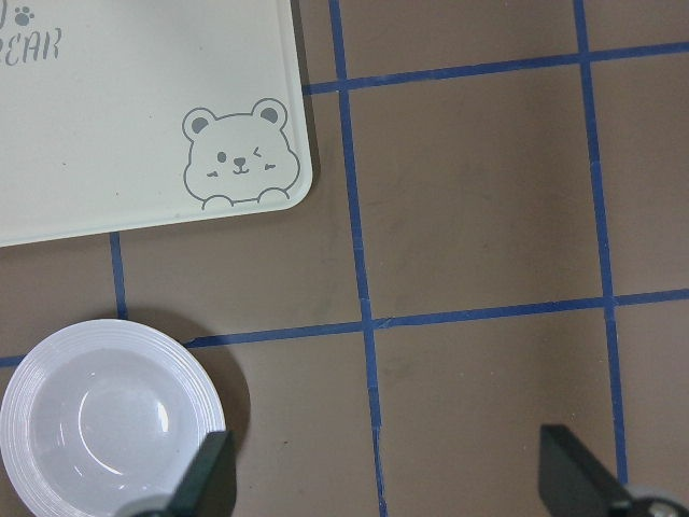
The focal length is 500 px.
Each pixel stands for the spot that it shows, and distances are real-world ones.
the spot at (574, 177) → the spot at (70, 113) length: 504 millimetres
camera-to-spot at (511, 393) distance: 495 millimetres
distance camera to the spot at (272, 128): 496 millimetres
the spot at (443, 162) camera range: 492 millimetres
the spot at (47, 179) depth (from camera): 505 millimetres
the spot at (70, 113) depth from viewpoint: 502 millimetres
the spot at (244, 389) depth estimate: 505 millimetres
